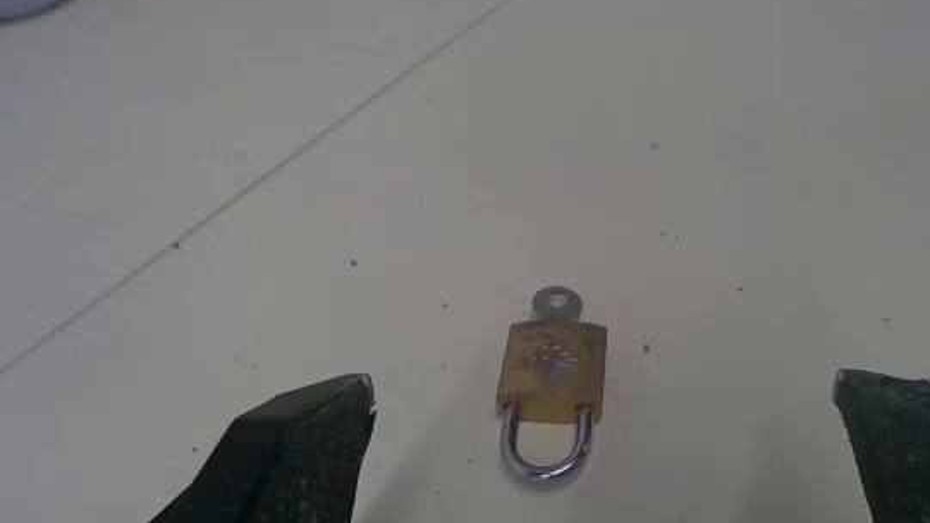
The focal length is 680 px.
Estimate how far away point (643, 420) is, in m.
0.15
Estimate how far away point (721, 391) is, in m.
0.15
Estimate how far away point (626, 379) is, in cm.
15.8
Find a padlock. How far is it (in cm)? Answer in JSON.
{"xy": [552, 370], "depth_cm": 15.5}
